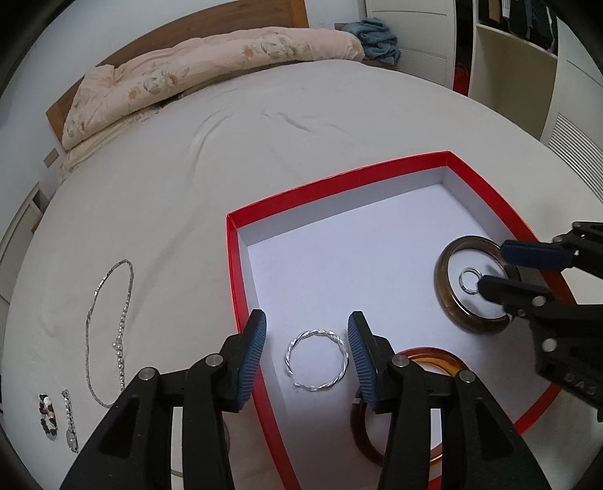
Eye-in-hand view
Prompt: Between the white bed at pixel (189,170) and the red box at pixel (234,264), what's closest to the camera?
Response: The red box

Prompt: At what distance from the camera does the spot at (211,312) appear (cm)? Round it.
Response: 16 cm

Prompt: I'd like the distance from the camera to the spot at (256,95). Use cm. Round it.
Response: 50 cm

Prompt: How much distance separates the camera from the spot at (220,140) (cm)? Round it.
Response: 34 cm

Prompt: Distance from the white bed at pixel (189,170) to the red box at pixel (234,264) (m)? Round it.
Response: 0.24 m

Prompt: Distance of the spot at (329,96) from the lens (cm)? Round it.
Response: 41 cm

